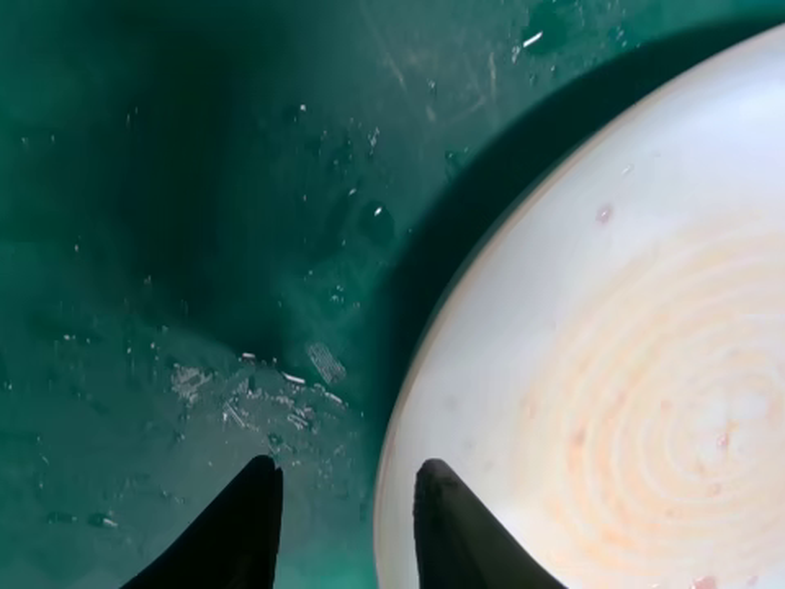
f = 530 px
<question>Would the tool's pointing direction hit within 4 cm of the white plate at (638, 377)? Write 1 for yes and 0 for no.</question>
<answer>0</answer>
<question>Looking down the gripper's axis, how far ahead of the tips is the white plate?</question>
<answer>3.5 cm ahead.</answer>
